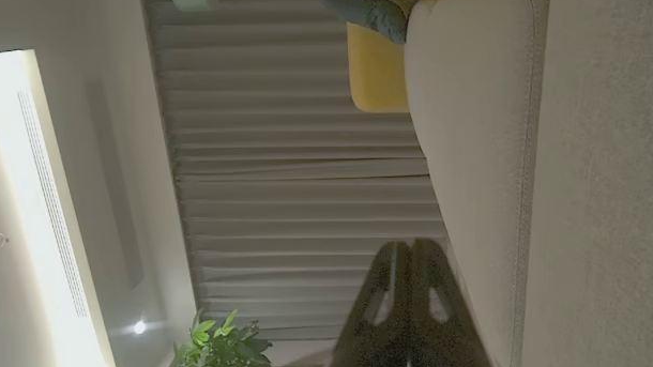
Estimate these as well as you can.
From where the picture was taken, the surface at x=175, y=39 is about 3.83 m away.
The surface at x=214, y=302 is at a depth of 4.39 m.
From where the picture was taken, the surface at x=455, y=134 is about 0.88 m away.
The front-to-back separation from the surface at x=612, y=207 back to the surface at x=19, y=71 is 2.63 m.
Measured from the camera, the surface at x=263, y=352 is 3.79 m away.
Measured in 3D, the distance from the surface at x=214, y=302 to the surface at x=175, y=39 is 2.02 m.
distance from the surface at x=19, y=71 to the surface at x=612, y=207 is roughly 3.15 m
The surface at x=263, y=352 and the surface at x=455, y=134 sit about 3.25 m from each other.
